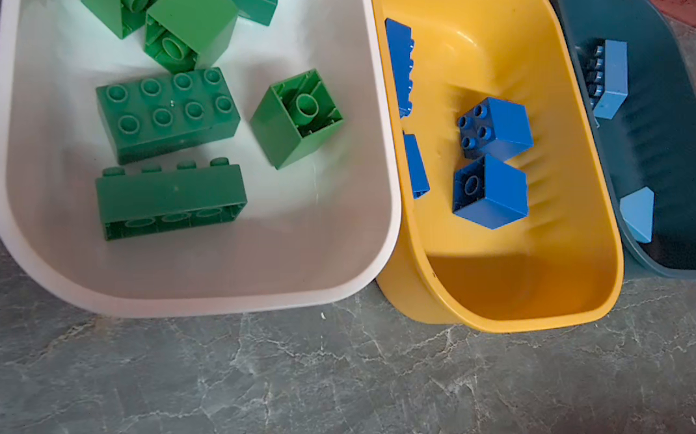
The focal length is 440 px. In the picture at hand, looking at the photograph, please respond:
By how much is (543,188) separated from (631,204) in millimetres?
90

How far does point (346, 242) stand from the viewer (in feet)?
0.763

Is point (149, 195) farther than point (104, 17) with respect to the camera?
No

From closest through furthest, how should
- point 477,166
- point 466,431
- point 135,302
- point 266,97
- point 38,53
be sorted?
point 135,302
point 38,53
point 266,97
point 466,431
point 477,166

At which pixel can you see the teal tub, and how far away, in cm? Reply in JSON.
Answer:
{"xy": [683, 136], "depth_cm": 40.2}

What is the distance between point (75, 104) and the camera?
0.219 metres

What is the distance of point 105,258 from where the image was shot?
20.5 cm

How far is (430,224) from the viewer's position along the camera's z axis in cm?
30.3

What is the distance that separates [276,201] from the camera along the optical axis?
0.836 feet

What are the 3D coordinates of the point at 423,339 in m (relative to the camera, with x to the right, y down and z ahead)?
(0.047, 0.072, 0.278)

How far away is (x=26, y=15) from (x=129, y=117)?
53mm

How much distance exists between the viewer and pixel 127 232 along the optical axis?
211 millimetres

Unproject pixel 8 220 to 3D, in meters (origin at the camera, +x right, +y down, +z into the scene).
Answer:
(-0.110, 0.001, 0.140)

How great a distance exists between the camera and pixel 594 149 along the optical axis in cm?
30.4

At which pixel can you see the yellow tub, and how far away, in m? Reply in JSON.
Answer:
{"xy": [527, 291], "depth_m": 0.317}

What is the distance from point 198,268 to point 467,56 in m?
0.275

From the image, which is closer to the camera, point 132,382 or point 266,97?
point 132,382

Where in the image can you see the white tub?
[190, 297]

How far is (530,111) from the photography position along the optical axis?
0.343 metres

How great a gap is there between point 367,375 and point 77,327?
5.94 inches
